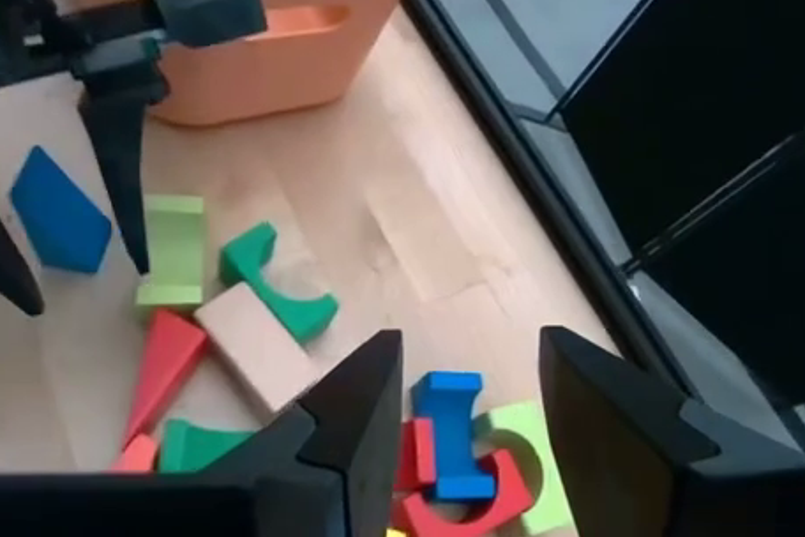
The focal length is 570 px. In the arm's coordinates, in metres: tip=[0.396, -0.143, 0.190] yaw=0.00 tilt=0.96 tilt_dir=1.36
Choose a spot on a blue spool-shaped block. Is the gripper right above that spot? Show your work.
Blue spool-shaped block: at (447, 433)
Where the gripper would land: (317, 507)
Error right in the picture ≈ 0.061 m
Error up in the picture ≈ 0.036 m
Picture right, in the arm's axes = (cos(yaw), sin(yaw)) = (cos(0.00), sin(0.00)) = (1.000, 0.000)
Picture up, in the arm's axes = (-sin(yaw), cos(yaw)) = (0.000, 1.000)
Move = error right * picture right + error up * picture up = 0.061 * (1.000, 0.000) + 0.036 * (0.000, 1.000) = (0.061, 0.036) m
Goal = tip + move = (0.396, -0.143) + (0.061, 0.036) = (0.457, -0.107) m
Distance to move = sqrt(0.061^2 + 0.036^2) = 0.071 m
Lined up (within 0.02 m)? 0.071 >= 0.02, so no
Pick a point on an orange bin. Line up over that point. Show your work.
Orange bin: at (263, 69)
Where the gripper would land: (317, 507)
Error right in the picture ≈ -0.059 m
Error up in the picture ≈ 0.217 m
Picture right, in the arm's axes = (cos(yaw), sin(yaw)) = (cos(0.00), sin(0.00)) = (1.000, 0.000)
Picture up, in the arm's axes = (-sin(yaw), cos(yaw)) = (0.000, 1.000)
Move = error right * picture right + error up * picture up = -0.059 * (1.000, 0.000) + 0.217 * (0.000, 1.000) = (-0.059, 0.217) m
Goal = tip + move = (0.396, -0.143) + (-0.059, 0.217) = (0.337, 0.074) m
Distance to move = sqrt((-0.059)^2 + 0.217^2) = 0.225 m
Lined up to begin with (within 0.02 m)? 0.225 >= 0.02, so no
